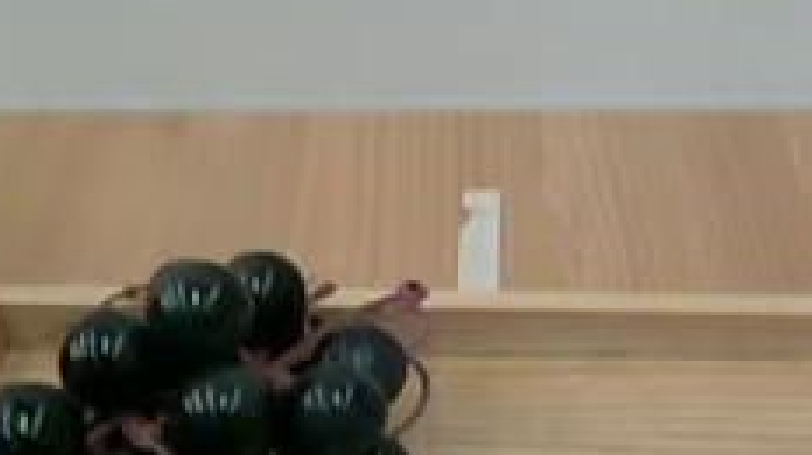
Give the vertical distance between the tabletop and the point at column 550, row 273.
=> 0.0cm
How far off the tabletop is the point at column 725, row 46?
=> 2.3cm
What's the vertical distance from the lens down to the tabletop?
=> 22.0cm
